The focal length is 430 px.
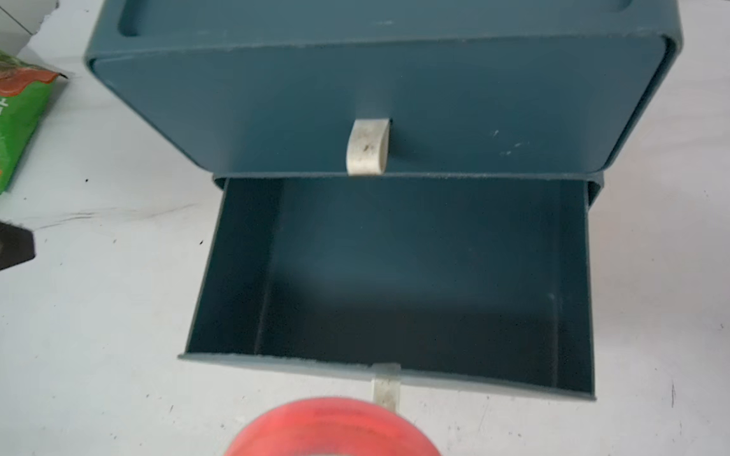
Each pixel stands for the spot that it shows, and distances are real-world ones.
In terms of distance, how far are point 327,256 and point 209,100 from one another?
12.1cm

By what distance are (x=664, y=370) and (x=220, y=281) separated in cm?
29.1

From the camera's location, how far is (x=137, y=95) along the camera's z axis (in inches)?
6.93

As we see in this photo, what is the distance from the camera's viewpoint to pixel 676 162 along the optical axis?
12.53 inches

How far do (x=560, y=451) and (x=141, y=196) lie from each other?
1.350ft

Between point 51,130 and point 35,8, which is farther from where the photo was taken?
point 35,8

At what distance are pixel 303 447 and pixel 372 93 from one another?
0.11 meters

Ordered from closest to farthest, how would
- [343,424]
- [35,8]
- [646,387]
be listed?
[343,424] < [646,387] < [35,8]

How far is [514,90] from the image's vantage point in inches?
5.56

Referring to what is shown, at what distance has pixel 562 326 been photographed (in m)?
0.21

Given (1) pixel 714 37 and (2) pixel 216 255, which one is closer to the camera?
(2) pixel 216 255

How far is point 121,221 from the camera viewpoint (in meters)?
0.43

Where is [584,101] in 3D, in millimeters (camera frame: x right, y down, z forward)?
(74, -39, 139)

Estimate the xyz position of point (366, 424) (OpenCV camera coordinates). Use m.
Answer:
(0.001, 0.036, 0.082)

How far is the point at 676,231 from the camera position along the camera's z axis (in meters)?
0.30

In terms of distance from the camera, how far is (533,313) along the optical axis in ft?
0.75

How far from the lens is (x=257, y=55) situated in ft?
0.49

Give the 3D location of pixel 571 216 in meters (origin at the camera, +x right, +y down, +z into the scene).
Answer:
(0.111, -0.006, 0.217)

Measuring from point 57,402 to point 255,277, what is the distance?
23.7 cm

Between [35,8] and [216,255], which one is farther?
[35,8]

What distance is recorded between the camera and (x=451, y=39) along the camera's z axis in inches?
5.07

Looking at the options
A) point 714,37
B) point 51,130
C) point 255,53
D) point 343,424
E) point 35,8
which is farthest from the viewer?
point 35,8

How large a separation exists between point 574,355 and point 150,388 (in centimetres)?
32.4
